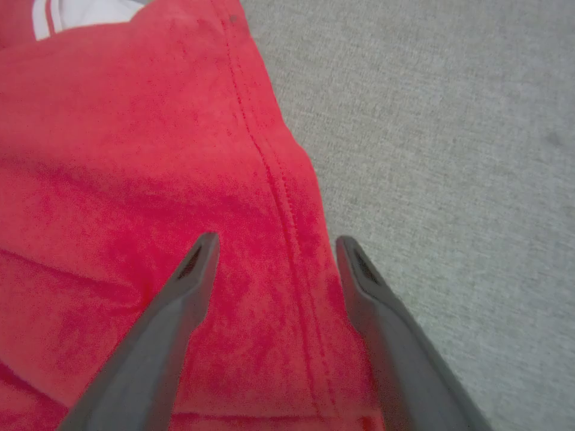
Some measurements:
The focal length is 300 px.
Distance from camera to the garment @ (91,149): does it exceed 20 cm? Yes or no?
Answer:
no
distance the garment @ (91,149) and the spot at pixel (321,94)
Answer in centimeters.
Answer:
10.7 cm
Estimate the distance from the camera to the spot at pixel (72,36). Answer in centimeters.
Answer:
13.5 cm
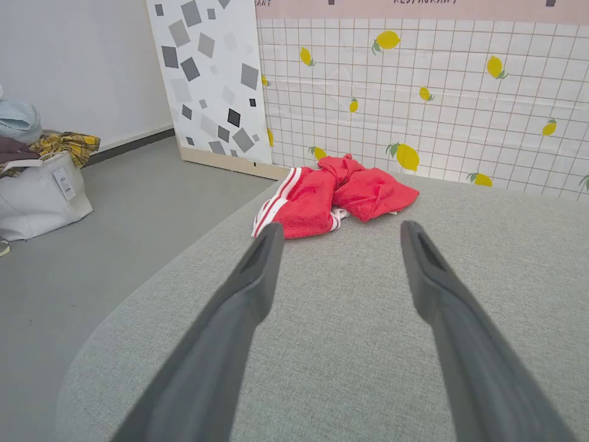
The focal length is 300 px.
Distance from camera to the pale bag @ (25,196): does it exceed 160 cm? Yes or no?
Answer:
no
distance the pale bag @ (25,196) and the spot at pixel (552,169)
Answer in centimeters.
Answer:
164.6 cm
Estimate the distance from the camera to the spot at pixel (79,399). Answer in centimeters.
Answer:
26.8 cm
